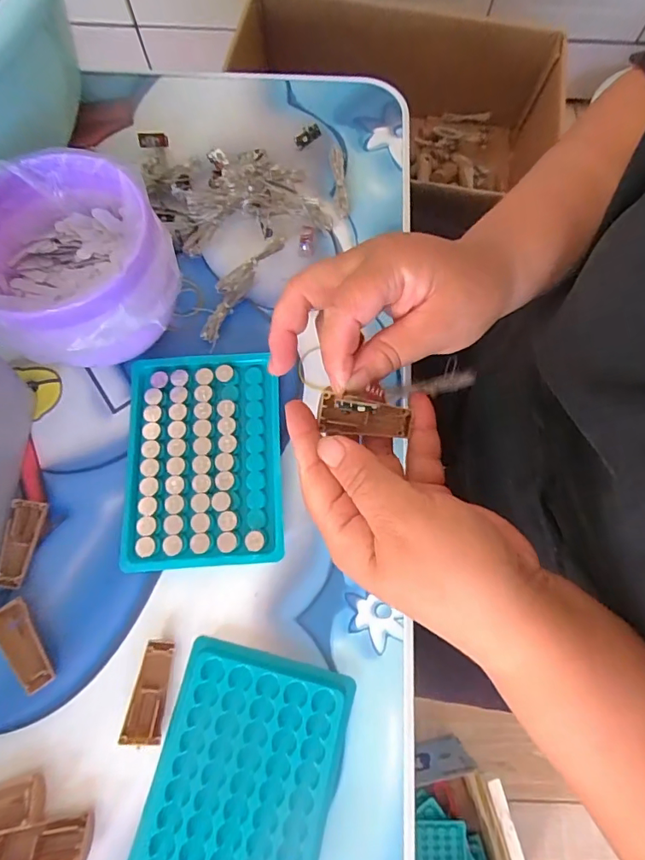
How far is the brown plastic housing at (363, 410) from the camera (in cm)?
25.3
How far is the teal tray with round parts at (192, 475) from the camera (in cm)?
29.9
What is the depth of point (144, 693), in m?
0.26
